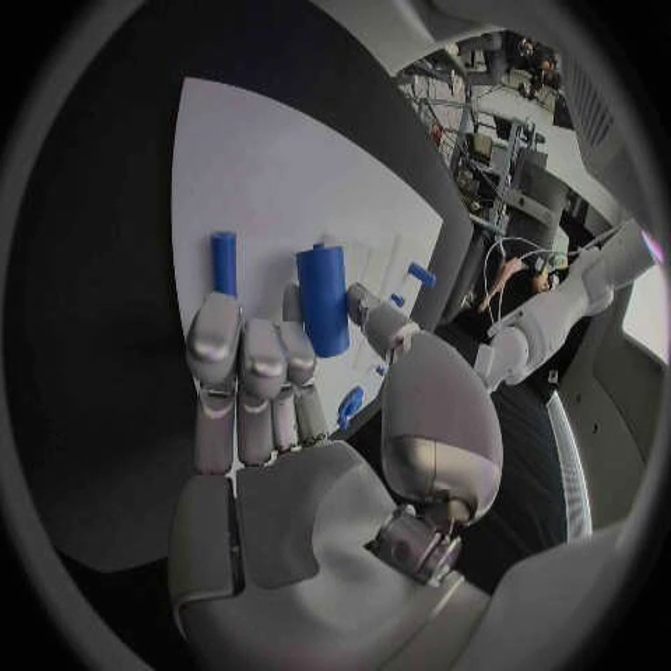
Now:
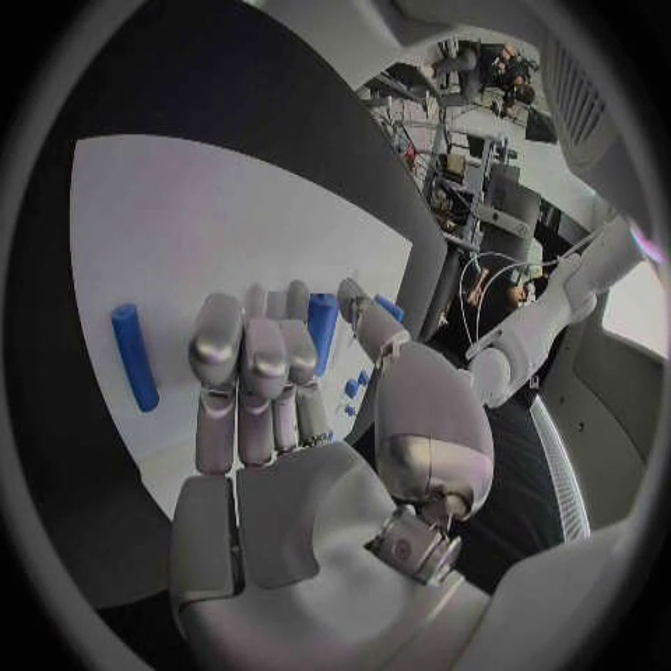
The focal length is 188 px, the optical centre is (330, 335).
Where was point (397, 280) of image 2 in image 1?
[429, 250]
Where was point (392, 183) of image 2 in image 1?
[426, 161]
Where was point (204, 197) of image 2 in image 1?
[288, 155]
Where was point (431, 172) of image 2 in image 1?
[457, 152]
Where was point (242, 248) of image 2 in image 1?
[313, 202]
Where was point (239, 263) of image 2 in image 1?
[310, 214]
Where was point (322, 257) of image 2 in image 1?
[371, 220]
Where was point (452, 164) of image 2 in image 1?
[479, 144]
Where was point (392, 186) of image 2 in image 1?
[426, 164]
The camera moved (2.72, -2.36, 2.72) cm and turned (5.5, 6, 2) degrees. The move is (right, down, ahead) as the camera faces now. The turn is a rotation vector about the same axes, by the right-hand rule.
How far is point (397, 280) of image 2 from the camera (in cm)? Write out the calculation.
Match in image 1: (429, 250)
Lens distortion: too large to triangulate
Depth by eye ≈ 31.9 cm
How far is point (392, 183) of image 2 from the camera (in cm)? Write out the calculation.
Match in image 1: (426, 161)
Lens distortion: too large to triangulate
Depth by eye ≈ 20.4 cm
